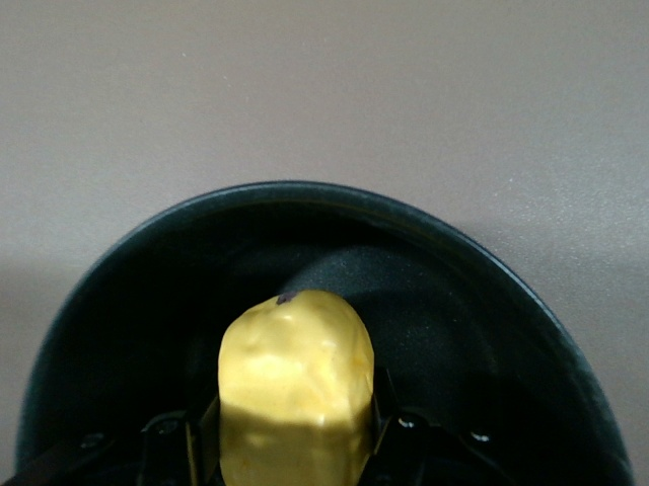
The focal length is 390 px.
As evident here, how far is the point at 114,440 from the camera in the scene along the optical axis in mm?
109

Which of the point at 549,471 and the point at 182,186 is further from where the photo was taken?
the point at 182,186

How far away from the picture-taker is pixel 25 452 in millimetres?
112

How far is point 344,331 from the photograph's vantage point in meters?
0.141

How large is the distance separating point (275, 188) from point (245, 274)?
85mm

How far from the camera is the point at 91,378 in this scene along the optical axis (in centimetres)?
12.6

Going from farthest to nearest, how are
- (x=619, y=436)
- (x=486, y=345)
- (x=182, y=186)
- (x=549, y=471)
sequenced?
1. (x=182, y=186)
2. (x=486, y=345)
3. (x=549, y=471)
4. (x=619, y=436)

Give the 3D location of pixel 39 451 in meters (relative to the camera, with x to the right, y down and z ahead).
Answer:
(-0.084, 0.060, 0.113)

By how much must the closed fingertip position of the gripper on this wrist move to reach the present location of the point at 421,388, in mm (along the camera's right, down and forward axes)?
(52, 4, 8)

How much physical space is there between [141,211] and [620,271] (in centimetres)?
22.9

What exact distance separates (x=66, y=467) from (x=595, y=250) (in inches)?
7.88

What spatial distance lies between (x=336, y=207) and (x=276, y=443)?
0.272 feet

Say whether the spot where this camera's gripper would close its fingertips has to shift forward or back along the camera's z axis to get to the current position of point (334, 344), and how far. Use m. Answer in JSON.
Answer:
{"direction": "back", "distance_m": 0.028}

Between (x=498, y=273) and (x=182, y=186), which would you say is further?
(x=182, y=186)

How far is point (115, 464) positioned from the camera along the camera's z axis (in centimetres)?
10.4

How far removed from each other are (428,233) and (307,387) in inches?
2.73

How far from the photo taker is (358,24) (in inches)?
7.52

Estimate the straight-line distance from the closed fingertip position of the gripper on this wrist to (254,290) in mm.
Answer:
48

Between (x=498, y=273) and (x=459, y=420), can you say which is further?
(x=459, y=420)

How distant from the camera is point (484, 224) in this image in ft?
0.579

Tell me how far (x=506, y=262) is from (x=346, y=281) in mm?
71

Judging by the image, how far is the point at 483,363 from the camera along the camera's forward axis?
0.544 ft

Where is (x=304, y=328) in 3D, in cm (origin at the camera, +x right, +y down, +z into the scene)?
(-0.8, 2.9, 13.7)

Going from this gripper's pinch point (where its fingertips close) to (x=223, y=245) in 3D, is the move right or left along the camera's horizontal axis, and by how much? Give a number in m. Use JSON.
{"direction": "left", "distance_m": 0.030}

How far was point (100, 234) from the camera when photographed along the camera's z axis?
213 mm

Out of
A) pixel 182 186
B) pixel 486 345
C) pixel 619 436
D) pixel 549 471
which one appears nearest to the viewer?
pixel 619 436

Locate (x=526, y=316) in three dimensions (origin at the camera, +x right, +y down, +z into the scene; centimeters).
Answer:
(4.9, 1.8, 9.6)
